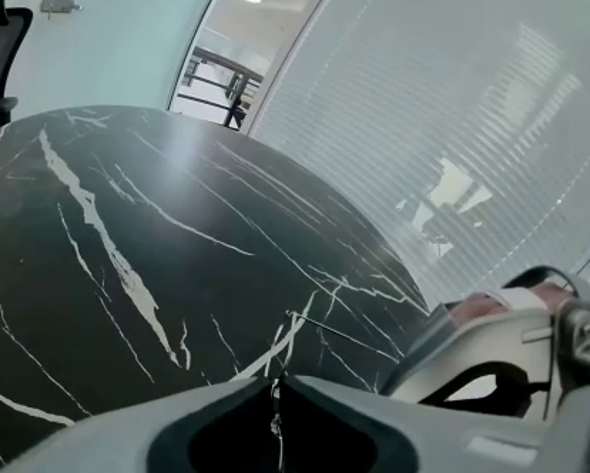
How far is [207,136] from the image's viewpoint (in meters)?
0.446

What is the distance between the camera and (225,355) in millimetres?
125

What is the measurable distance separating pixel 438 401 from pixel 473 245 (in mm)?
563

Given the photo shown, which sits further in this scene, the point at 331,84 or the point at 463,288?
the point at 331,84

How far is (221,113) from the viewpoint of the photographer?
1.989 m

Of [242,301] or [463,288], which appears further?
[463,288]

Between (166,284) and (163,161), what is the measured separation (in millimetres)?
213

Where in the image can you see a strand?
[280, 408]

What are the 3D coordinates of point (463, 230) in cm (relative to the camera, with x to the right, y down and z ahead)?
(44.0, -3.0, 49.9)

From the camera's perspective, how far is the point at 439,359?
8.6cm

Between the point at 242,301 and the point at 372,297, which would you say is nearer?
the point at 242,301

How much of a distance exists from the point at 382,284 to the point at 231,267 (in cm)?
25.7

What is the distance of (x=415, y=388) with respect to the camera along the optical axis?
89 mm

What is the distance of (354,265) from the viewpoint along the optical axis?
0.332 m

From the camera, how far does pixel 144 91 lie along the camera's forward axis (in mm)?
1131

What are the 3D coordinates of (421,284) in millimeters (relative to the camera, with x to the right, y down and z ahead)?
(363, 126, 567)

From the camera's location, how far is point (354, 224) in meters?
0.488

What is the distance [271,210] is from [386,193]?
1.389 ft
